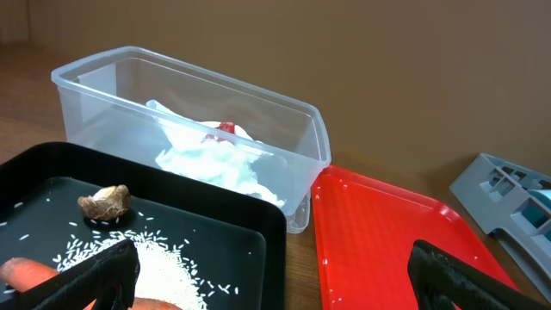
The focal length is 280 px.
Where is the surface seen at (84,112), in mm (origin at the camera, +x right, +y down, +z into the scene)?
(-210, -48, 303)

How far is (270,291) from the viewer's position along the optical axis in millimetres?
259

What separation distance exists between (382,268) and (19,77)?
0.623 m

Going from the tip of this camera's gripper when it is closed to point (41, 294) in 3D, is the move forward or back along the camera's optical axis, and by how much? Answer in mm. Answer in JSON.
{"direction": "back", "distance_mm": 35}

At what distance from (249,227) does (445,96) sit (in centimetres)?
48.5

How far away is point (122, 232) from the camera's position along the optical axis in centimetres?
27.3

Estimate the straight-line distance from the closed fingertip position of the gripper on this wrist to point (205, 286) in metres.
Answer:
0.193

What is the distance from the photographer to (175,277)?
0.821 ft

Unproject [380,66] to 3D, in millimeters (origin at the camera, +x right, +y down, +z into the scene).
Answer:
(204, -175, 543)

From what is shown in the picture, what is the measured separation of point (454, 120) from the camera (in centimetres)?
58.5

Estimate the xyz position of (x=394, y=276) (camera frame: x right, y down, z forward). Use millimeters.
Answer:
(147, 150, 346)

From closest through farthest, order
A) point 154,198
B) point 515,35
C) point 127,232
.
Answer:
point 127,232
point 154,198
point 515,35

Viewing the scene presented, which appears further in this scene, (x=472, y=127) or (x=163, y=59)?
(x=472, y=127)

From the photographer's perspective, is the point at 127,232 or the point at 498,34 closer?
the point at 127,232

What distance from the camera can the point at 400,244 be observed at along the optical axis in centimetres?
40.5

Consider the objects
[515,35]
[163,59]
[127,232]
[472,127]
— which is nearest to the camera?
[127,232]

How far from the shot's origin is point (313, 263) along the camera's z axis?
1.068 ft

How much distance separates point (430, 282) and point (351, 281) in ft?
0.854

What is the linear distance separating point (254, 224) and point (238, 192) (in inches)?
1.78

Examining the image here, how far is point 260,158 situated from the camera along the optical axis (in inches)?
12.12

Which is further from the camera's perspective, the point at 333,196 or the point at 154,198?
the point at 333,196

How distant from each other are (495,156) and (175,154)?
67.3cm

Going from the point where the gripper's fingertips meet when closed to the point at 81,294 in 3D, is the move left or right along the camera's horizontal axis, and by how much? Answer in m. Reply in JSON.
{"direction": "left", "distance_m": 0.047}

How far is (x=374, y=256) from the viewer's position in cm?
36.6

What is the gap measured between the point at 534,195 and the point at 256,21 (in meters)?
0.580

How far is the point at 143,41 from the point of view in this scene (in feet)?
1.827

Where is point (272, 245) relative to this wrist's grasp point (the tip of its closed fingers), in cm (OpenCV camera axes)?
(-0.3, 6.5, 21.4)
